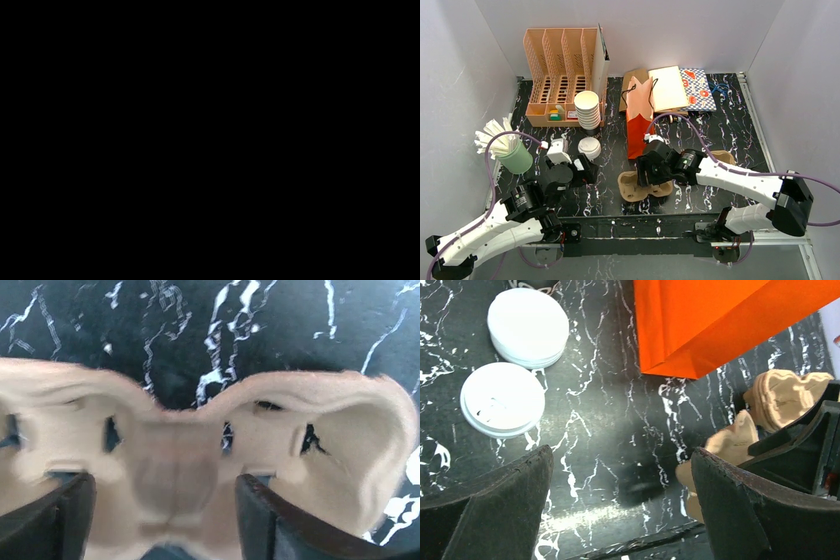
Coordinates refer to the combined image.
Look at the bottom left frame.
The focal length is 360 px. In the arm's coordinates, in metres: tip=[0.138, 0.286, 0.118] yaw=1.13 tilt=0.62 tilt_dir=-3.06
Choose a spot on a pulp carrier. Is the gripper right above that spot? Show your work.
Pulp carrier: at (345, 427)
Going straight down, the gripper lands at: (164, 479)
Error right in the image ~ 0.071 m
Error up in the image ~ 0.016 m
Image right, in the arm's axes = (cos(yaw), sin(yaw)) = (cos(1.13), sin(1.13)) = (0.427, 0.904)
Image up, in the arm's axes = (-sin(yaw), cos(yaw)) = (-0.904, 0.427)
Move = error right * image right + error up * image up = 0.071 * (0.427, 0.904) + 0.016 * (-0.904, 0.427) = (0.016, 0.071) m
Target = tip + move = (0.138, 0.286) + (0.016, 0.071) = (0.154, 0.357) m
Length of the move = sqrt(0.016**2 + 0.071**2) = 0.073 m
Lined up (within 0.02 m)? 0.073 >= 0.02, so no
